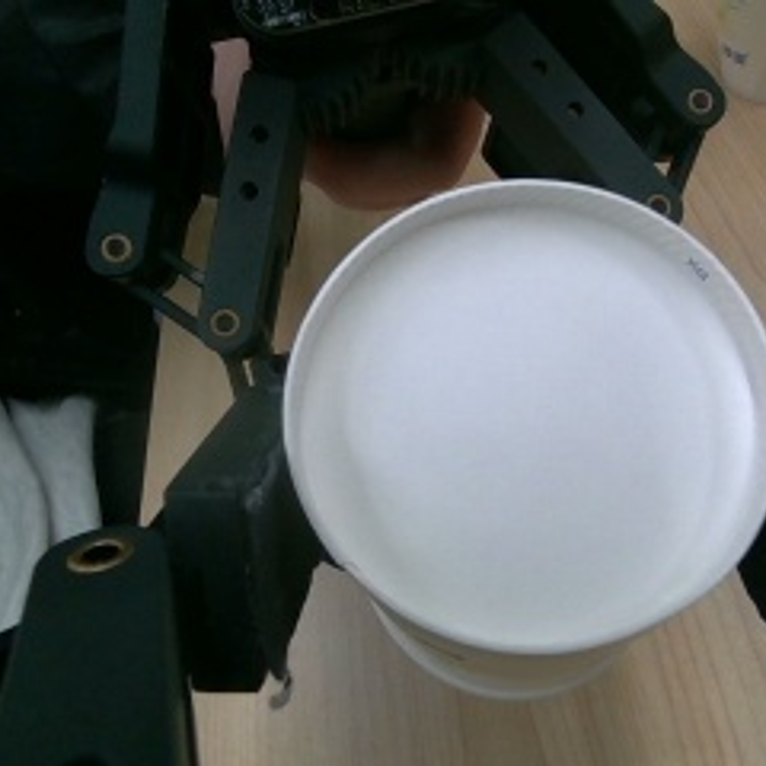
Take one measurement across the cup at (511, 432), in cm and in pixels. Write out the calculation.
Physical size ~ 5.4 cm
Endpoints: (335, 561), (730, 274)
Size in the image = sqrt((730 - 335)**2 + (561 - 274)**2) = 488 px
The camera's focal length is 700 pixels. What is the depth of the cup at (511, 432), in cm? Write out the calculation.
Depth = focal length * physical size / size in the image = 700 * 5.4 / 488 = 7.7 cm
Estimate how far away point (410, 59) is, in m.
0.142
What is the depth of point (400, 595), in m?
0.072
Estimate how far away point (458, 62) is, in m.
0.142
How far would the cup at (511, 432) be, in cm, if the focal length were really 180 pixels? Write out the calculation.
Depth = focal length * physical size / size in the image = 180 * 5.4 / 488 = 2.0 cm
